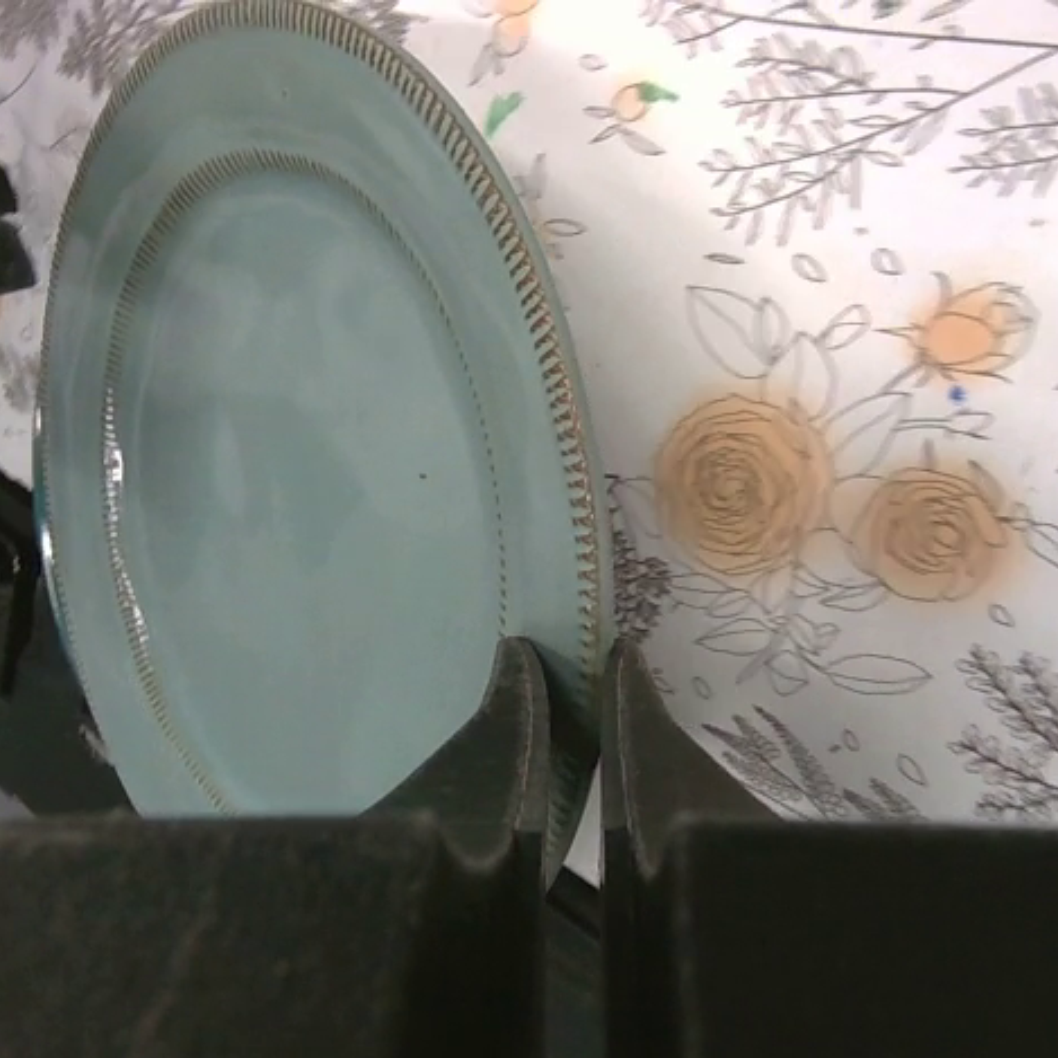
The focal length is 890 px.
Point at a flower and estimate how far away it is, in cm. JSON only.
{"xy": [743, 463], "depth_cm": 19.2}
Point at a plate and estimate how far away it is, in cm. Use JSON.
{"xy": [316, 474], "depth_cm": 20.3}
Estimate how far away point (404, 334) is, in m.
0.174
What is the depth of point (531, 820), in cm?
7.8
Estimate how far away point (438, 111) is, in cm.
14.1
